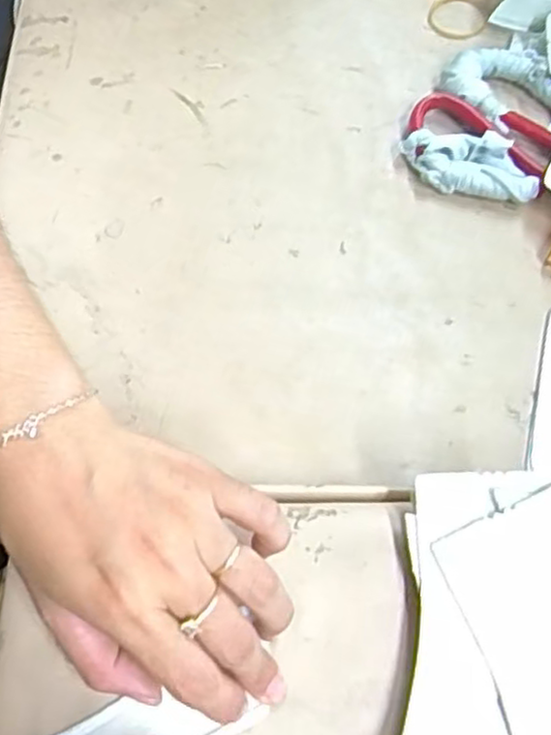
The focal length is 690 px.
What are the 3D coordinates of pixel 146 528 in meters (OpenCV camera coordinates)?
(-0.047, 0.058, 0.253)

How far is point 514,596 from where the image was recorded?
0.300m

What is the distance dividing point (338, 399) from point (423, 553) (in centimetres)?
10.1

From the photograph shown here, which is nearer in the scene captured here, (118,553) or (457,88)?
(118,553)

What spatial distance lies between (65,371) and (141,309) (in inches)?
4.78

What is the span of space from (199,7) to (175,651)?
1.403 feet

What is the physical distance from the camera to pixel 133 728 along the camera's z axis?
28.5 centimetres

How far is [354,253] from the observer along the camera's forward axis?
0.417 meters

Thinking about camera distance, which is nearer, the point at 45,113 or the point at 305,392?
the point at 305,392

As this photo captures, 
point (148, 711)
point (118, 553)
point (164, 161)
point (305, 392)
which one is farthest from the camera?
point (164, 161)

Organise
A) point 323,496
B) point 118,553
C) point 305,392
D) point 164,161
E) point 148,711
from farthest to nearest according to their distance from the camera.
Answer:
point 164,161
point 305,392
point 323,496
point 148,711
point 118,553

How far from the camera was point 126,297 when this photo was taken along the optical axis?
396 millimetres

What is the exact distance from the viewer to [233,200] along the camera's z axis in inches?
16.58

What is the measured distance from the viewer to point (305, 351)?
39.2 cm

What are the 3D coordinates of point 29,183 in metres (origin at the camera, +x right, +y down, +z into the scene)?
(-0.152, -0.114, 0.416)

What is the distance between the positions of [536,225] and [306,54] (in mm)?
194

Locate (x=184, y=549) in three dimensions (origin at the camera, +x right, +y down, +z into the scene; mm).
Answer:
(-33, 66, 255)

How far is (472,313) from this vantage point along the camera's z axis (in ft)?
1.342

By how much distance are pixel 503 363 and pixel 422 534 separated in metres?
0.131

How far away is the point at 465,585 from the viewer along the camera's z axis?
0.994 feet

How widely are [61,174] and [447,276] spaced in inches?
9.71

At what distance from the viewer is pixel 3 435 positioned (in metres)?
0.262

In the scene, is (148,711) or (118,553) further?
(148,711)
